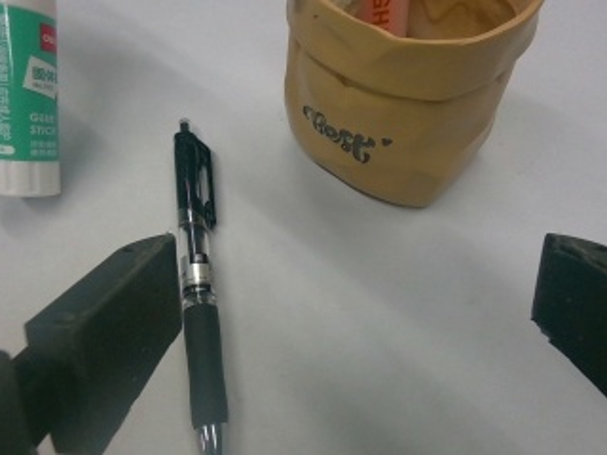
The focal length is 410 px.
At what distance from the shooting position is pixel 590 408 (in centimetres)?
12.2

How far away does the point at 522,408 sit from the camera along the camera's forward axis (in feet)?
0.407

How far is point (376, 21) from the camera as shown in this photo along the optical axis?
14.5cm

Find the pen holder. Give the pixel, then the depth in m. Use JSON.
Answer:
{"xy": [391, 124], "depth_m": 0.127}

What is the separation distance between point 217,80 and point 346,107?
0.368 ft

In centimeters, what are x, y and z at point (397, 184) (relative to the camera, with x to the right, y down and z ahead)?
(3.5, -1.6, 15.2)

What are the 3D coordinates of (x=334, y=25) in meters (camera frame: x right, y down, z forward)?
(0.009, -0.056, 0.114)

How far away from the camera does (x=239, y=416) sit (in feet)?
0.432

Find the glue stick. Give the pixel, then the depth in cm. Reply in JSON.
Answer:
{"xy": [18, 97], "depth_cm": 16.3}

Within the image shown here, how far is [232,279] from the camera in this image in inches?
6.18

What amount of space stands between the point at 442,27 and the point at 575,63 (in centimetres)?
9.4

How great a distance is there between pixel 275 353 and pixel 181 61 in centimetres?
17.3

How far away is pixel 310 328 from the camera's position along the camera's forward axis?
0.473 ft

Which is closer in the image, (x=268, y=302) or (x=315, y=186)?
(x=268, y=302)

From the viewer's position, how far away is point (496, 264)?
149mm

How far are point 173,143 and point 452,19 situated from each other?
5.20 inches

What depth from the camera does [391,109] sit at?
123 mm

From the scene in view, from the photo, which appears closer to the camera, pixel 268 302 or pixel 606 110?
pixel 268 302

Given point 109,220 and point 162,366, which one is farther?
point 109,220
